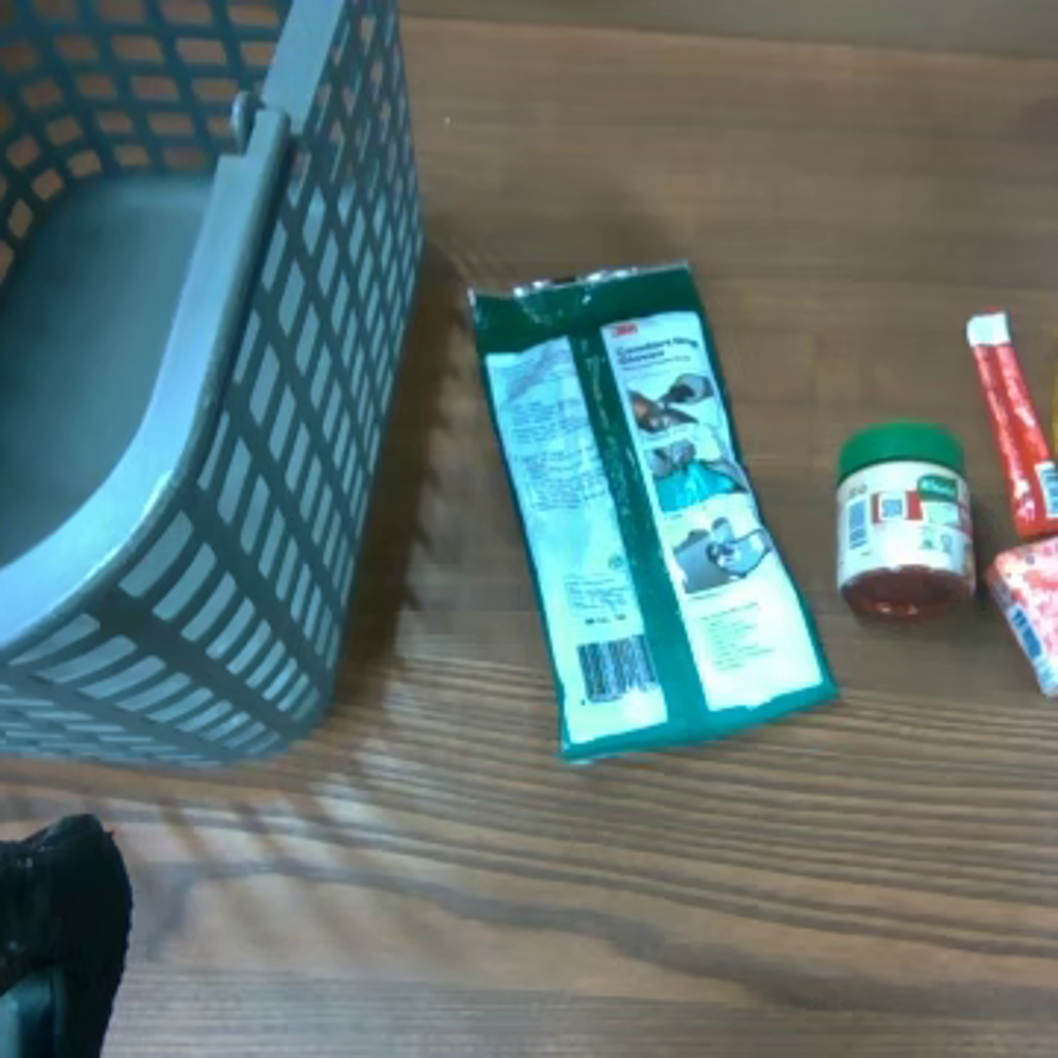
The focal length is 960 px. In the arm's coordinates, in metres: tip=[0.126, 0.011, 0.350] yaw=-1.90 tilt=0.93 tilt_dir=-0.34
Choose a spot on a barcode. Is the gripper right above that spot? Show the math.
Barcode: at (615, 662)
Where the gripper would land: (642, 983)
Gap right in the image ≈ -0.017 m
Gap up in the image ≈ 0.145 m
Image right, in the arm's axes = (cos(yaw), sin(yaw)) = (cos(-1.90), sin(-1.90)) = (-0.323, -0.946)
Image up, in the arm's axes = (-sin(yaw), cos(yaw)) = (0.946, -0.323)
Move = gap right · image right + gap up · image up = -0.017 · (-0.323, -0.946) + 0.145 · (0.946, -0.323) = (0.143, -0.031) m
Target = tip + move = (0.126, 0.011) + (0.143, -0.031) = (0.269, -0.020) m
Distance to move = √(0.143² + (-0.031)²) = 0.146 m
Lined up (within 0.02 m)? 0.146 ≥ 0.02, so no
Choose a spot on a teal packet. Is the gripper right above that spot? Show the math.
Teal packet: at (674, 612)
Where the gripper would land: (642, 983)
Gap right in the image ≈ 0.012 m
Gap up in the image ≈ 0.172 m
Image right, in the arm's axes = (cos(yaw), sin(yaw)) = (cos(-1.90), sin(-1.90)) = (-0.323, -0.946)
Image up, in the arm's axes = (-sin(yaw), cos(yaw)) = (0.946, -0.323)
Move = gap right · image right + gap up · image up = 0.012 · (-0.323, -0.946) + 0.172 · (0.946, -0.323) = (0.159, -0.067) m
Target = tip + move = (0.126, 0.011) + (0.159, -0.067) = (0.285, -0.056) m
Distance to move = √(0.159² + (-0.067)²) = 0.173 m
Lined up (within 0.02 m)? 0.173 ≥ 0.02, so no
